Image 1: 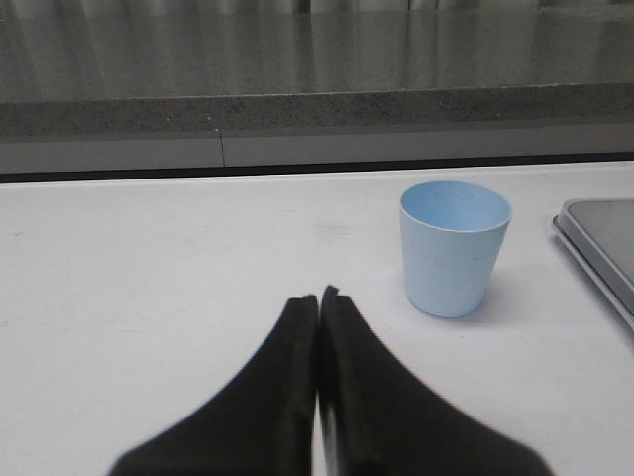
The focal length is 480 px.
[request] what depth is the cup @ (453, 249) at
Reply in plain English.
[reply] About 32.2 cm from the camera.
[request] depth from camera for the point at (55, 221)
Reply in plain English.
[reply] Close to 48.9 cm.
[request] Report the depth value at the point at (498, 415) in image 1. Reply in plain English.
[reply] Approximately 28.6 cm.
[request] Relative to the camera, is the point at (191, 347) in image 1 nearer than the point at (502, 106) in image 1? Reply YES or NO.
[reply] YES.
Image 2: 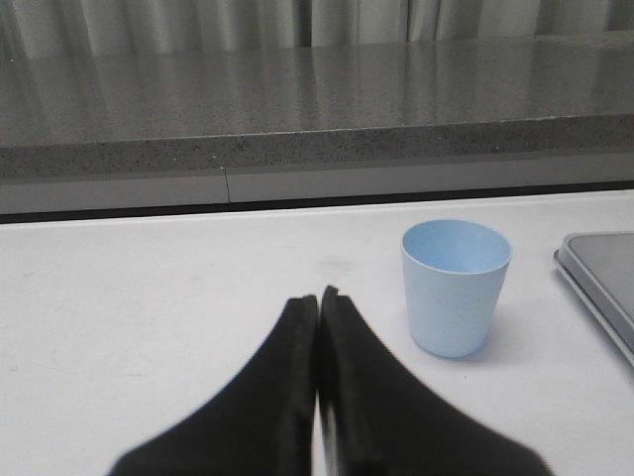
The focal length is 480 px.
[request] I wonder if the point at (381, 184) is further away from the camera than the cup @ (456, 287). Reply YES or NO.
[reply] YES.
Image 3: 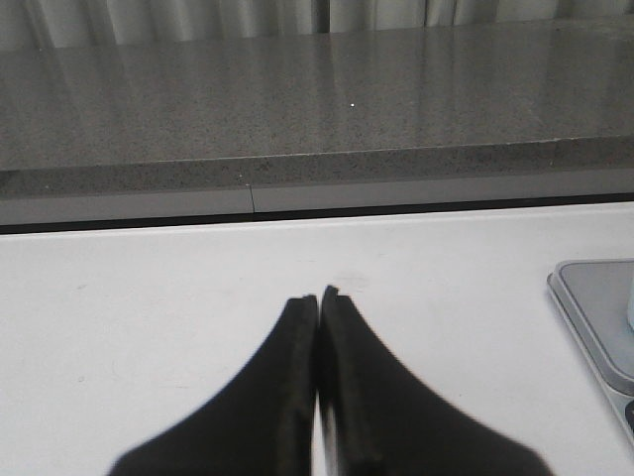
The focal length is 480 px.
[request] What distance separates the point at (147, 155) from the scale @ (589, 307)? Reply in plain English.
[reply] About 50.9 cm, straight-line.
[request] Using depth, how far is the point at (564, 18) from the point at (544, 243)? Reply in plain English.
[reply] Straight line: 78.5 cm.
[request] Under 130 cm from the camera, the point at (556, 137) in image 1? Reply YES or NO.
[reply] YES.
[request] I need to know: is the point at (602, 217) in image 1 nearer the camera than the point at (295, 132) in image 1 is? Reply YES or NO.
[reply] YES.
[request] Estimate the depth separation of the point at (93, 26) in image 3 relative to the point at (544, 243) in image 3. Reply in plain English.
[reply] My estimate is 55.8 cm.
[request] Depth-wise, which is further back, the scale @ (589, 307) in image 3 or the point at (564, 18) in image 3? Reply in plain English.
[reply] Looks like the point at (564, 18) in image 3.
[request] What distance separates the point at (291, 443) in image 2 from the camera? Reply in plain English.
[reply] It's about 6.5 cm away.
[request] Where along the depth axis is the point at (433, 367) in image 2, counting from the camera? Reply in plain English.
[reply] 35.8 cm, roughly.
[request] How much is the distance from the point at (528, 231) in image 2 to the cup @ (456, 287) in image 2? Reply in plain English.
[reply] 23.1 cm or so.
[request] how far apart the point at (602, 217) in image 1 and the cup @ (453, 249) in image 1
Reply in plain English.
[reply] That's roughly 16.8 cm.
